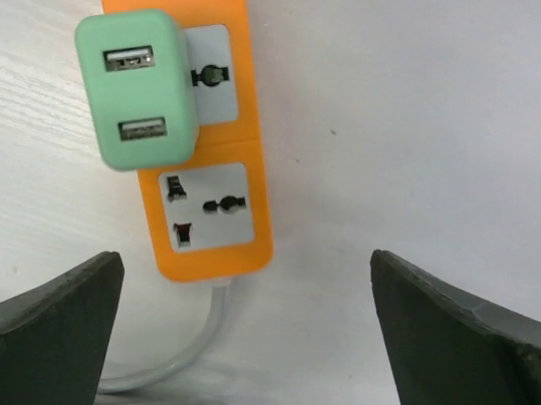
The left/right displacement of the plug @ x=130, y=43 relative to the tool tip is 1.1 in left.
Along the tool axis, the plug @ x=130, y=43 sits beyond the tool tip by 0.7 in.
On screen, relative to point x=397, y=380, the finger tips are higher.
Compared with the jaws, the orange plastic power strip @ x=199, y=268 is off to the left.
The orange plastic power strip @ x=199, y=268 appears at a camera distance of 7.0 in.
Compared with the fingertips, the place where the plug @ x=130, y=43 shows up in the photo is higher.
